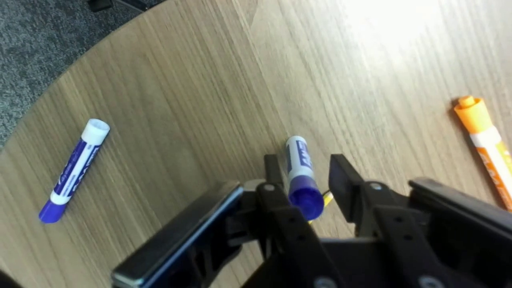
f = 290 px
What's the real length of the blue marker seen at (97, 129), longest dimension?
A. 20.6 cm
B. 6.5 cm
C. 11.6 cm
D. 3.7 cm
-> C
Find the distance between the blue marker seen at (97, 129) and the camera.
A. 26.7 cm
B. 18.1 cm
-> A
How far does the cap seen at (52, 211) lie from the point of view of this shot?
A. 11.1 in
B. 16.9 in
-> A
